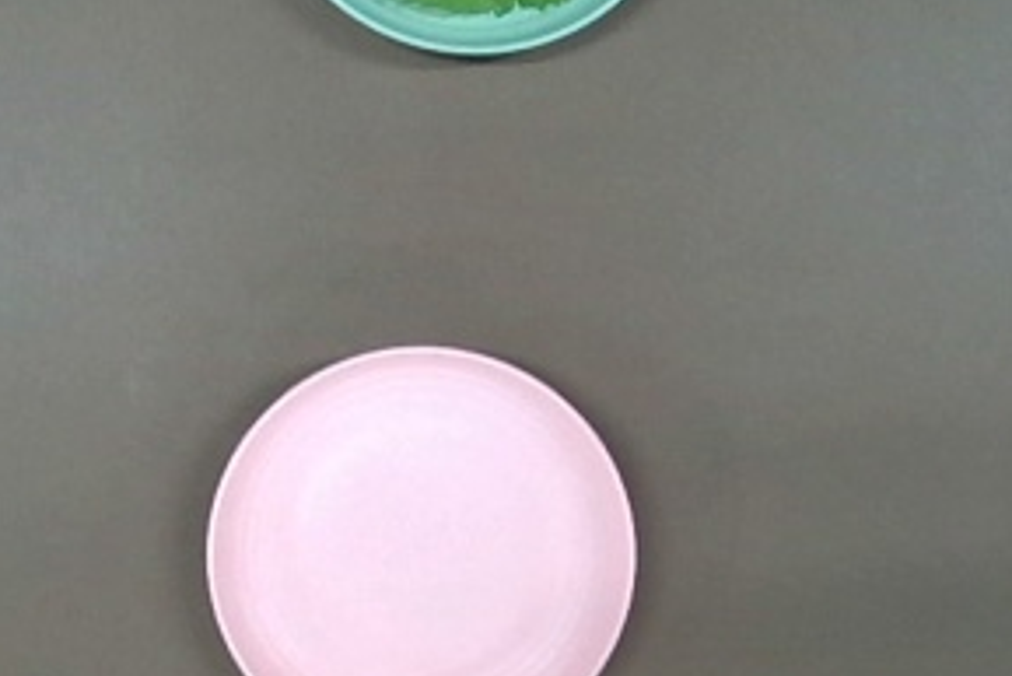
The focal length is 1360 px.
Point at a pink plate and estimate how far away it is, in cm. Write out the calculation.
Pixel: (421, 551)
Endpoints: (208, 556), (635, 556)
Size in the image = 635 - 208 = 427 px
Physical size ≈ 20.4 cm
Distance = focal length × physical size / size in the image = 1360 × 20.4 / 427 = 65.0 cm
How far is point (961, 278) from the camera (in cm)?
65.1
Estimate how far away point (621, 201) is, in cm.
64.5
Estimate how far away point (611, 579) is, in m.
0.65
